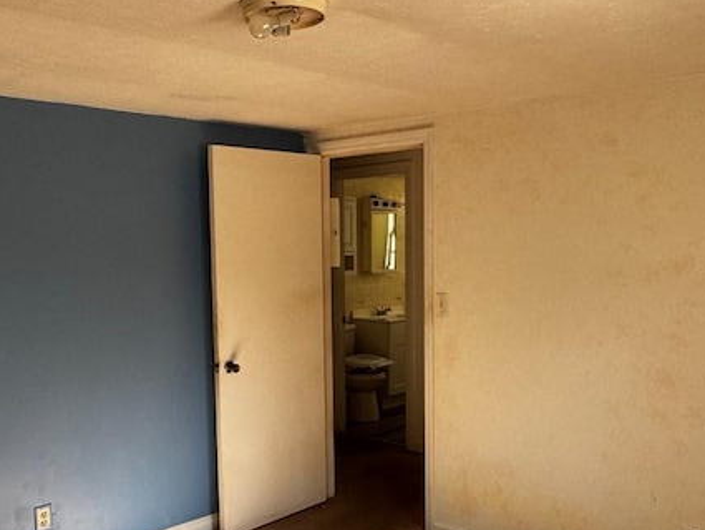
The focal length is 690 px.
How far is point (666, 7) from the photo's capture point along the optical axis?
1.86 metres

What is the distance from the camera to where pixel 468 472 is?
11.0 feet

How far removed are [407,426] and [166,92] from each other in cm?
309

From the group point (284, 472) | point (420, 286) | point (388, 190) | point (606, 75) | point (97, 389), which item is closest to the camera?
point (606, 75)

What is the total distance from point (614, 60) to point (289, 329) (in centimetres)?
214

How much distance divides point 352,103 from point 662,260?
147 cm

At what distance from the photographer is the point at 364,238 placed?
6129 mm

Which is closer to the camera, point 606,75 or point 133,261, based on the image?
point 606,75

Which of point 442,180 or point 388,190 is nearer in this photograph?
point 442,180

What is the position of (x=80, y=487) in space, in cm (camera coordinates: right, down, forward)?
(-124, 101, 308)

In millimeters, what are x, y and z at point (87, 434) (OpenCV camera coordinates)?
(-1218, 777, 3113)

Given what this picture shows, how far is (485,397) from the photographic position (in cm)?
329

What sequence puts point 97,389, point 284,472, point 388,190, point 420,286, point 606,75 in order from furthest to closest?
point 388,190 > point 420,286 > point 284,472 > point 97,389 > point 606,75

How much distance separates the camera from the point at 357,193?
6.16m

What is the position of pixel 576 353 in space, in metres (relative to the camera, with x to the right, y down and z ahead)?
(0.97, 0.38, 2.99)

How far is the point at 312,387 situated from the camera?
12.9 ft

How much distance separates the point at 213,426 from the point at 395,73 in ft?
6.84

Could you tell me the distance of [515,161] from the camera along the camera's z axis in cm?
315

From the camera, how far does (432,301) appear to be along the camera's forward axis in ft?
11.4

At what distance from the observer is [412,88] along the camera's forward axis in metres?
2.82

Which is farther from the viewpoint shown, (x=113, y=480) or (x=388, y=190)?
(x=388, y=190)

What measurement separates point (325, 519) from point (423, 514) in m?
0.55

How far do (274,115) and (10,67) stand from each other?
132cm
